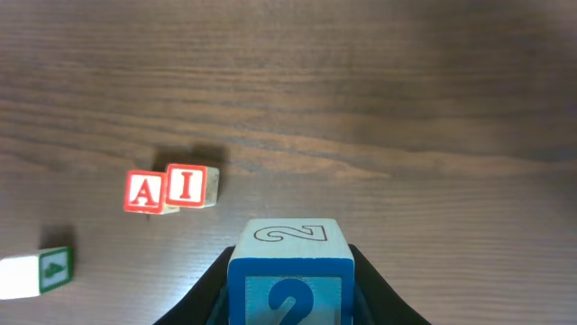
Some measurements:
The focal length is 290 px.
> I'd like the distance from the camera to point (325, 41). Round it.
24 cm
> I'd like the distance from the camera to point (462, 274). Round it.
22 cm
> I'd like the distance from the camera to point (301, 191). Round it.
23 cm
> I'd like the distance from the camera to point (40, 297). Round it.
24 cm
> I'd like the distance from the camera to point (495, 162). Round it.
22 cm
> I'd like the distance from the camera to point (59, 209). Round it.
25 cm
